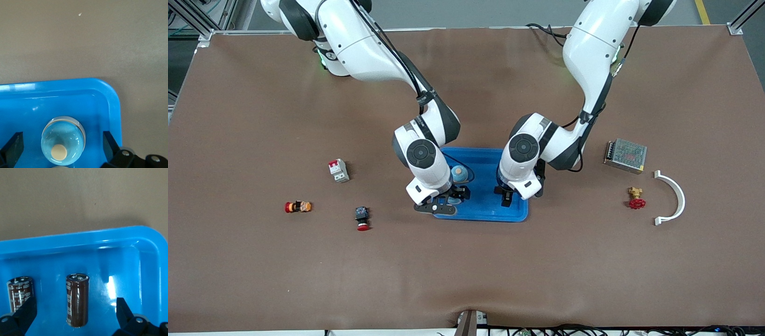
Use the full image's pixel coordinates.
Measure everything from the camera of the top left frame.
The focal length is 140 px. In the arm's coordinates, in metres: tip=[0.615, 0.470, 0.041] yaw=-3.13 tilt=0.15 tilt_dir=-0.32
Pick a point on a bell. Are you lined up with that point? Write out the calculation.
Bell: at (63, 141)
Going straight down, the gripper lands at: (64, 131)
Gap right in the picture ≈ -0.001 m
Gap up in the picture ≈ -0.011 m
Picture right, in the arm's axes = (cos(yaw), sin(yaw)) = (cos(-3.13), sin(-3.13)) = (-1.000, -0.012)
Picture up, in the arm's axes = (-sin(yaw), cos(yaw)) = (0.012, -1.000)
Move = gap right × picture right + gap up × picture up = -0.001 × (-1.000, -0.012) + (-0.011) × (0.012, -1.000) = (0.001, 0.011) m
New position = tip + move = (0.615, 0.470) + (0.001, 0.011) = (0.616, 0.481) m
Distance to move = √(0.001² + 0.011²) = 0.011 m
Lined up (within 0.02 m)? 0.011 < 0.02, so yes
